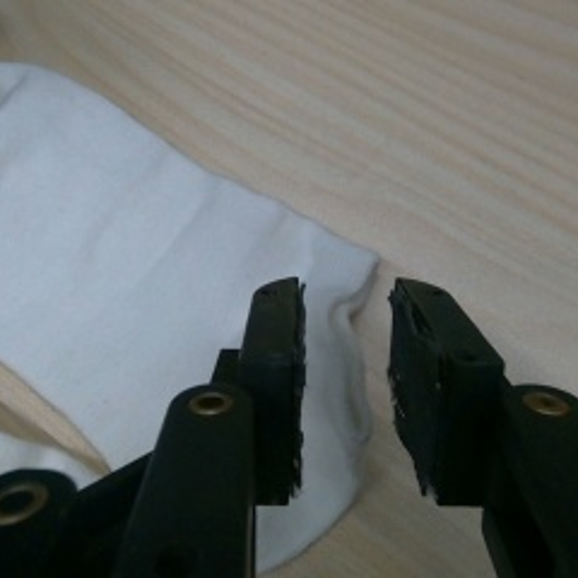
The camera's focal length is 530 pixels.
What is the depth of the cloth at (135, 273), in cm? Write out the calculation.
Actual size ≈ 8.1 cm
Edges: (48, 399), (207, 172)
Apparent size = sqrt((207 - 48)^2 + (399 - 172)^2) = 277 px
Depth = focal length * actual size / apparent size = 530 * 8.1 / 277 = 15.5 cm
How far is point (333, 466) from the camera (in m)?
0.134
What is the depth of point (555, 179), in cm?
15.9
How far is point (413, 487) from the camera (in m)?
0.131
